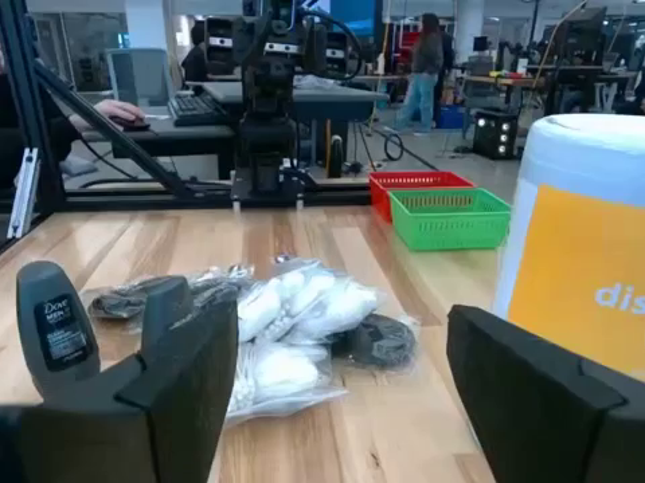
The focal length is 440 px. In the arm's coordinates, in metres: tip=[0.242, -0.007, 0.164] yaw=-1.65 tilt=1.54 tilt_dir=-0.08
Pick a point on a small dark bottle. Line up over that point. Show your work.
Small dark bottle: at (54, 330)
Where the gripper would land: below the image
Offset right in the image ~ -0.179 m
Offset up in the image ~ 0.159 m
Image right, in the arm's axes = (cos(yaw), sin(yaw)) = (cos(-1.65), sin(-1.65)) = (-0.079, -0.997)
Image up, in the arm's axes = (-sin(yaw), cos(yaw)) = (0.997, -0.079)
Move = offset right * image right + offset up * image up = -0.179 * (-0.079, -0.997) + 0.159 * (0.997, -0.079) = (0.173, 0.166) m
Target = tip + move = (0.242, -0.007) + (0.173, 0.166) = (0.415, 0.159) m
Length of the move = sqrt(0.173**2 + 0.166**2) = 0.240 m
Lined up to begin with (within 0.02 m)? 0.240 >= 0.02, so no
